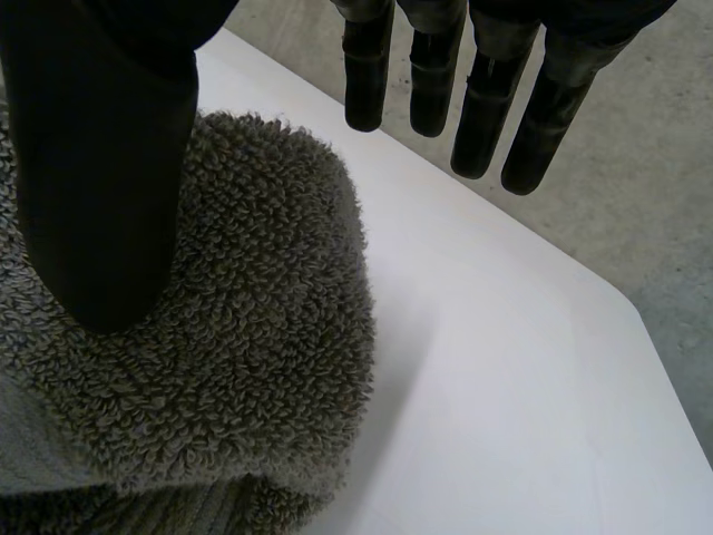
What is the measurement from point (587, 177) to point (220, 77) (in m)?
0.492

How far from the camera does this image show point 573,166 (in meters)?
0.593

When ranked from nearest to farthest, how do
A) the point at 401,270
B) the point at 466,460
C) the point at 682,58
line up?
the point at 466,460 < the point at 401,270 < the point at 682,58

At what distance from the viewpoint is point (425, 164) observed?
0.631 m

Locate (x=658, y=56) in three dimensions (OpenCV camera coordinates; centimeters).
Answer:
(36.4, -24.7, 51.7)

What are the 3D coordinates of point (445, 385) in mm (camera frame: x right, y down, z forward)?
(54, 70, 255)

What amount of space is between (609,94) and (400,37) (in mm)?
284

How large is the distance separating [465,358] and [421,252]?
0.121 metres

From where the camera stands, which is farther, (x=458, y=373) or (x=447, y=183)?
(x=447, y=183)

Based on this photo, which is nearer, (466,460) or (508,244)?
(466,460)

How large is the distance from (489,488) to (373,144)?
46.3cm

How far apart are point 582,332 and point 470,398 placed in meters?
0.221

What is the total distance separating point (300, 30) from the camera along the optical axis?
2.151 feet

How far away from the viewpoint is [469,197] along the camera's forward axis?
60.7 centimetres

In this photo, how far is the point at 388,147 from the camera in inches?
23.97

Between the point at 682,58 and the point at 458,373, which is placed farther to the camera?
the point at 682,58

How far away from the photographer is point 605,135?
0.566m

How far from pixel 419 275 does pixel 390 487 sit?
0.602 feet

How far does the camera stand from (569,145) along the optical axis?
58.6cm

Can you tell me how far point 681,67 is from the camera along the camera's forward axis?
1.685ft

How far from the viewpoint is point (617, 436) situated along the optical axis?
1.007 ft

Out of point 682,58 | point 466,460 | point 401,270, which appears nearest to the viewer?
point 466,460

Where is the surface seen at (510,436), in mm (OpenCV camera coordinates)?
(90, 98, 248)
